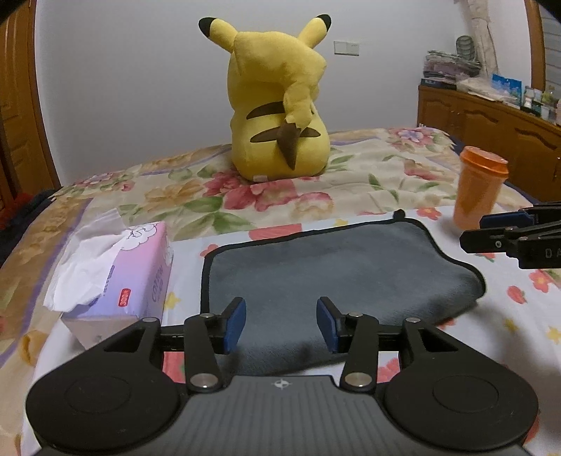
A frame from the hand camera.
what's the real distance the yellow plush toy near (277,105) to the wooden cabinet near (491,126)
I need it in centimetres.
129.6
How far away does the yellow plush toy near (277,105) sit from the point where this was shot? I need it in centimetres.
49.7
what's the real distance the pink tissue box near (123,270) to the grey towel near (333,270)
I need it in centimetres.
21.9
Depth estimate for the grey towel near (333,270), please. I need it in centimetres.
28.0
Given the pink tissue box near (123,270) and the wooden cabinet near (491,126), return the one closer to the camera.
pink tissue box
